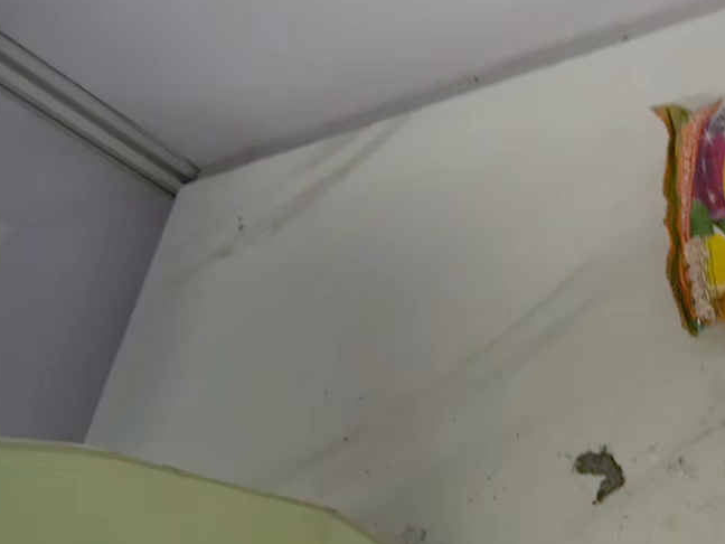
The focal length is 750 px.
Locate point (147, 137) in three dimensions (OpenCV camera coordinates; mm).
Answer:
(-188, -116, 872)

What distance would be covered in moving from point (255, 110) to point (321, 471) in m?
0.360

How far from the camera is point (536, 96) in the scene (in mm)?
529

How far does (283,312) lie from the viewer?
2.065ft

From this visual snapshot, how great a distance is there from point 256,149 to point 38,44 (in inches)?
6.97

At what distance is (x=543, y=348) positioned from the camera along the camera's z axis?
42.2 cm

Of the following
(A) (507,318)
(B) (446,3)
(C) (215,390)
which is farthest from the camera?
(C) (215,390)

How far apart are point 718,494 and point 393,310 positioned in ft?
0.901

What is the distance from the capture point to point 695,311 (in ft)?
1.090

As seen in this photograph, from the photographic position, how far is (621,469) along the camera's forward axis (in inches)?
13.69

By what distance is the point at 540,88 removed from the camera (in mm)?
528

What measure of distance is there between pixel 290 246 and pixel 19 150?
0.931 feet

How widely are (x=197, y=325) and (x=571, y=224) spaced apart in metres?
0.368

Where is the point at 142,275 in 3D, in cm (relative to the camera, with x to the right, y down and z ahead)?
(-19.5, 1.0, 86.3)

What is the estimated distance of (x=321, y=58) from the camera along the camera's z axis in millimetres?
670

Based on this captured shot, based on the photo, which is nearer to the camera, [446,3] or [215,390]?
[446,3]

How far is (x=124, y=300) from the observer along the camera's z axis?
0.846 metres

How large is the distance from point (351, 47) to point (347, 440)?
295 millimetres

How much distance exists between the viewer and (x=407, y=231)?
1.852ft

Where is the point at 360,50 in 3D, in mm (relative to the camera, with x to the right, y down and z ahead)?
(8, -158, 645)

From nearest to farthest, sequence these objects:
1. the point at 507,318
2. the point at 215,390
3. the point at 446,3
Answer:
the point at 507,318
the point at 446,3
the point at 215,390
